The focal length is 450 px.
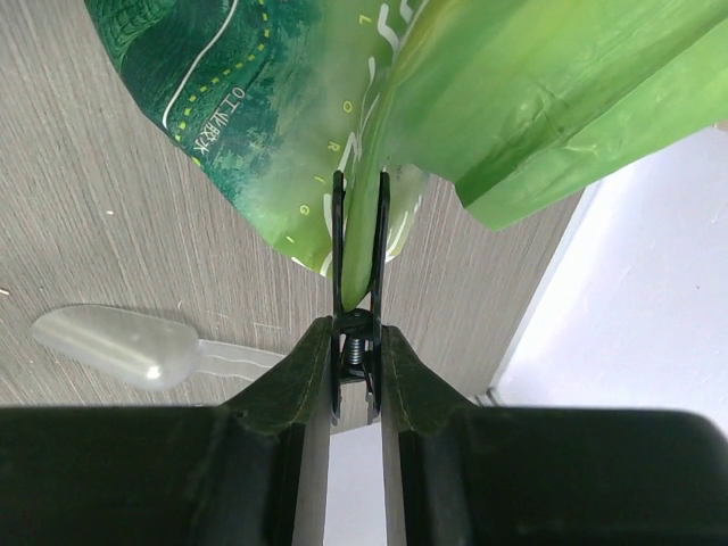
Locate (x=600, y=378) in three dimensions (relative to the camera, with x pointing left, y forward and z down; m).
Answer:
(-0.265, 0.501, 0.120)

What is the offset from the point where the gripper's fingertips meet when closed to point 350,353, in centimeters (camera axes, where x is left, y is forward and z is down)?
(0.2, -1.9, 0.6)

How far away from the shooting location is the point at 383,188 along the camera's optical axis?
12.6 cm

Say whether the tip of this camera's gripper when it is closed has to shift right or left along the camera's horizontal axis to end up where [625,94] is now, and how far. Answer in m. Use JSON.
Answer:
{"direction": "right", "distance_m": 0.081}

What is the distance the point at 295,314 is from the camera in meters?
0.411

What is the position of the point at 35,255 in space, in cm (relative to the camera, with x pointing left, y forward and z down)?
(21.6, 28.9, -1.1)

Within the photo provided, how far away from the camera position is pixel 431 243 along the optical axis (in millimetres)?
412

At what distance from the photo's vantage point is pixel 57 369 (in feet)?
1.173

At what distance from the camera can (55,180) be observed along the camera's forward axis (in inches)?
10.32

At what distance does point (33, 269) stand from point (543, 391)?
0.569 m

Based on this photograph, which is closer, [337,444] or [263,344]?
[263,344]

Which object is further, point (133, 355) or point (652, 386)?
point (652, 386)

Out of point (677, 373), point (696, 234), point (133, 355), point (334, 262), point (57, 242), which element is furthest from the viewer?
point (677, 373)

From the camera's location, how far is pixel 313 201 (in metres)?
0.163

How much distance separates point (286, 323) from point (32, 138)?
0.780ft

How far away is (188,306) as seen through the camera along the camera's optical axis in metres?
0.362

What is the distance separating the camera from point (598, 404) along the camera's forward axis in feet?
1.668

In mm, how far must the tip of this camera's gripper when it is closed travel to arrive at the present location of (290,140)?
68

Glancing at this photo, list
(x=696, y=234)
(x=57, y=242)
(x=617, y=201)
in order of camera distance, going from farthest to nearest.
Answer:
(x=617, y=201)
(x=696, y=234)
(x=57, y=242)

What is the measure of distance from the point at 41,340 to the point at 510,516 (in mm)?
394

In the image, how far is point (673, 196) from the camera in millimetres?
396

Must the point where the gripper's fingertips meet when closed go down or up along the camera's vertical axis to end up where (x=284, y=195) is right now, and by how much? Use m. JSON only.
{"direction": "up", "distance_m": 0.046}

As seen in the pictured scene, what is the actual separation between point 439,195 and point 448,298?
141 mm

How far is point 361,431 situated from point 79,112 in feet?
1.735

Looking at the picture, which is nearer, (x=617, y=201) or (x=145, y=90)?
(x=145, y=90)

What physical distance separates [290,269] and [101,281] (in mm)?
139

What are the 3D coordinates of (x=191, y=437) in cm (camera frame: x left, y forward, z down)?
(1.3, 3.2, 1.2)
